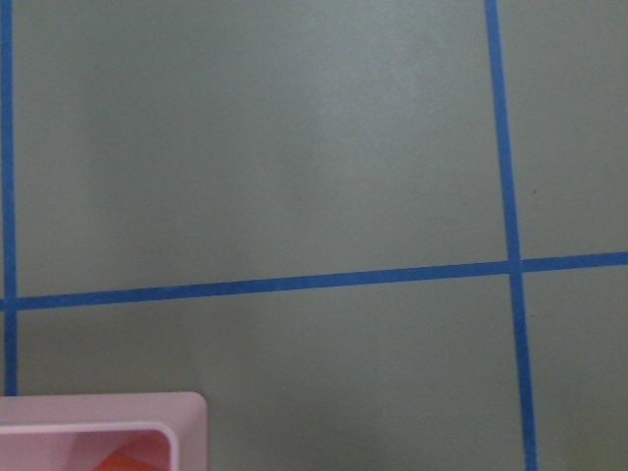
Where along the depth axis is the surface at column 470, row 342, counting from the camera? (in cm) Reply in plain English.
That's 35.0 centimetres.

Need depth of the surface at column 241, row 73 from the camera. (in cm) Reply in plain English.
I'd say 36.9 centimetres.

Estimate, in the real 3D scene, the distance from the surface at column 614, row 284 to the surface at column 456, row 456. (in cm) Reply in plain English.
The distance is about 18.2 centimetres.

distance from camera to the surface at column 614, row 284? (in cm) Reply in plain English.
I'd estimate 35.3 centimetres.

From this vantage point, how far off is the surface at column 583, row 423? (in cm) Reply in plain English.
Close to 34.4 centimetres.

